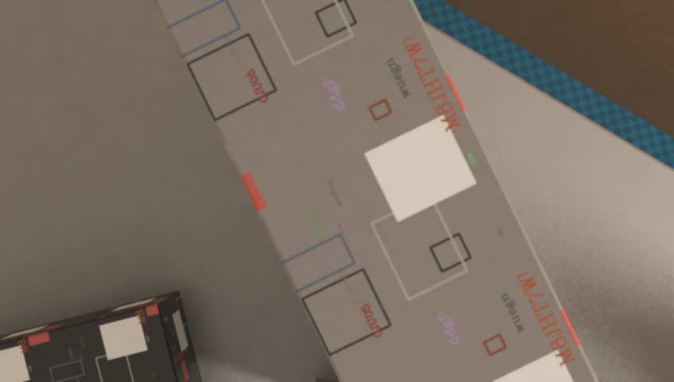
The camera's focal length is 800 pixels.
Query: Estimate depth: point (x=100, y=369).
a. 88.3 cm
b. 42.7 cm
Result: b.
Query: Say the depth of point (x=559, y=204).
a. 48.4 cm
b. 28.6 cm
c. 82.1 cm
Result: a.
Query: How much distance separates the camera from point (x=6, y=352)?
a. 92.8 cm
b. 201.9 cm
c. 19.6 cm
d. 42.7 cm
Result: d.
Query: Say whether point (x=67, y=364) is located less than 100 cm from the camera that shot this.
a. Yes
b. No
Result: a.
Query: Point (x=110, y=325) and point (x=661, y=95): distance?
a. 67.2 cm
b. 104.0 cm
Result: b.
Query: Distance of point (x=661, y=95) from the lens?
a. 123.1 cm
b. 184.5 cm
Result: a.
Query: Judge whether point (x=650, y=352) lies more than 40 cm away from the camera.
a. No
b. Yes
Result: b.
